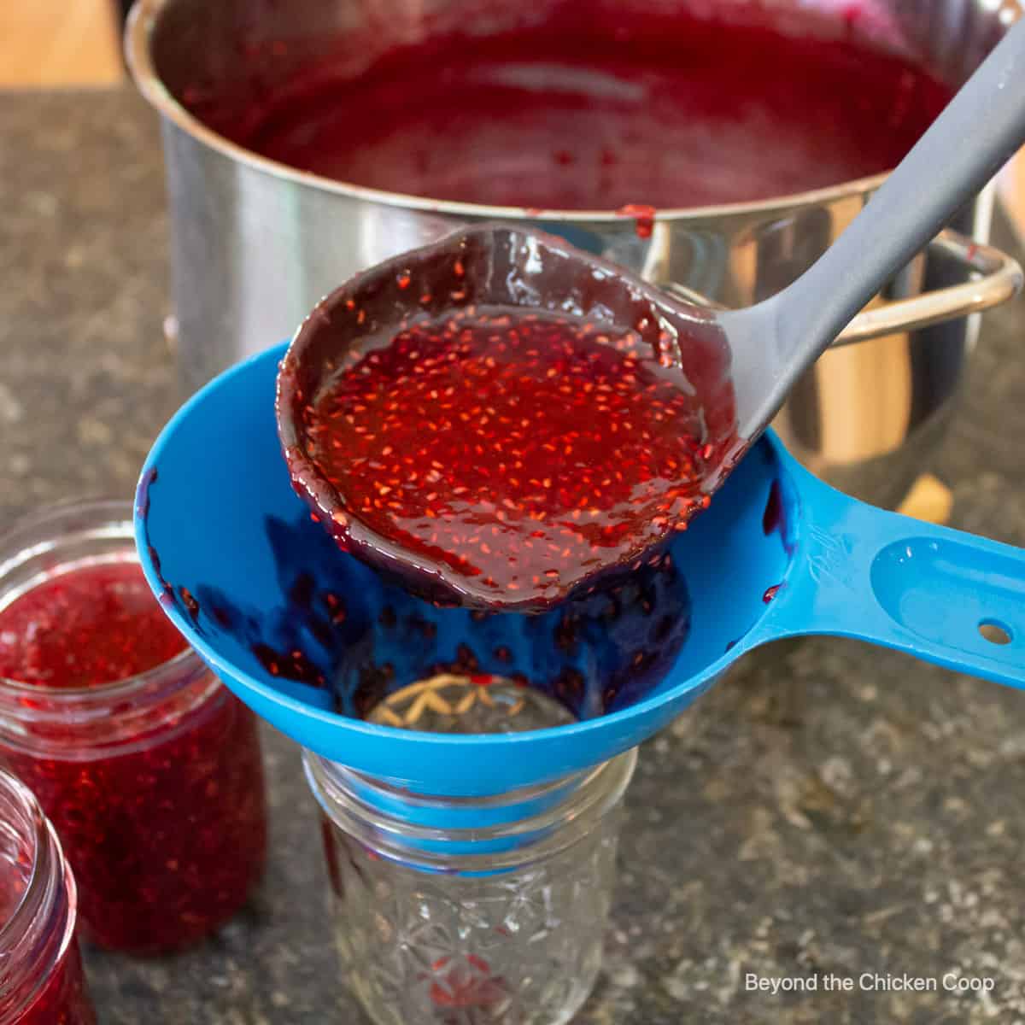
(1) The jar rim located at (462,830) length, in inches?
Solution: Around 2.5 inches, longest side.
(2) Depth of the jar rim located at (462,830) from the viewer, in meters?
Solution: That's 0.421 meters.
